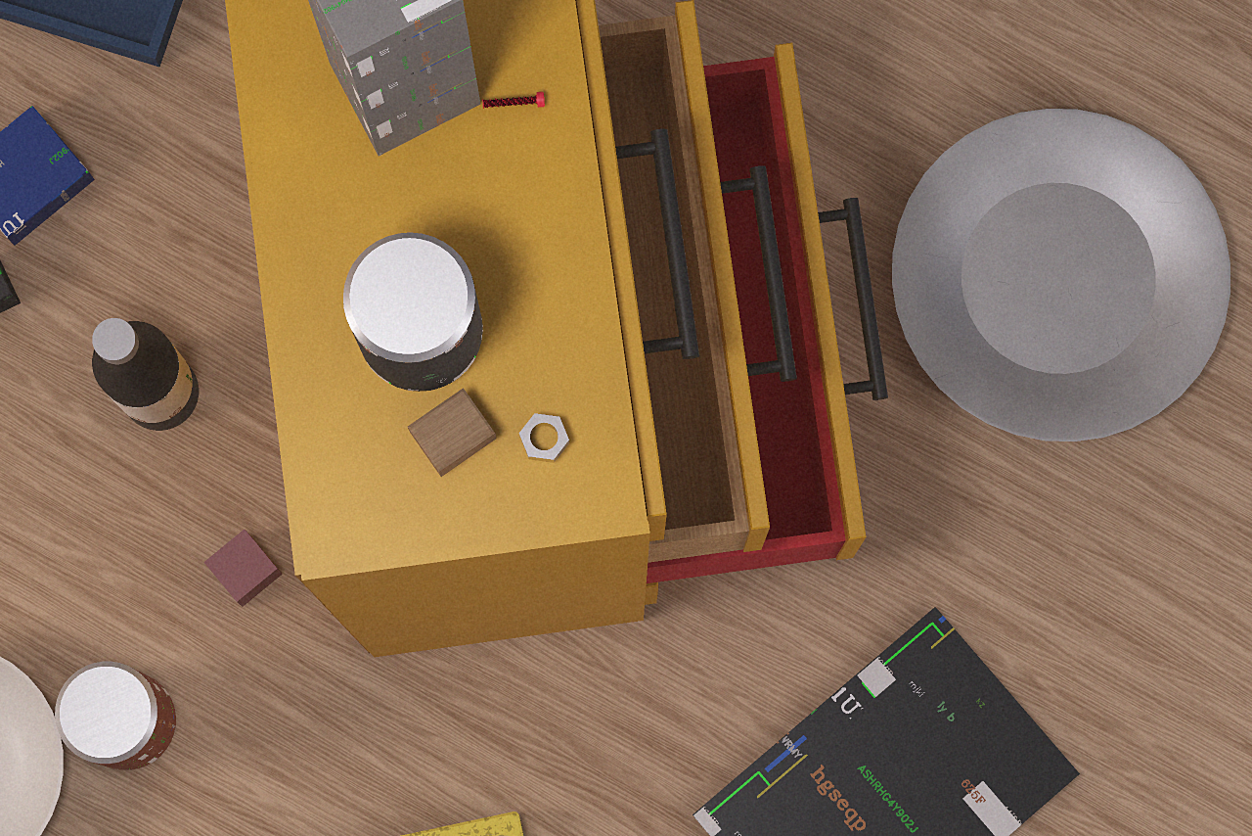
the book @ 901,754 distance from viewpoint = 246cm
est. distance the book @ 901,754 to the can @ 114,716 = 58cm
sensor-to-nut @ 538,423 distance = 192cm
camera range to the block @ 452,432 = 191cm
the can @ 114,716 distance to camera = 236cm
pixel 764,561 camera distance = 230cm
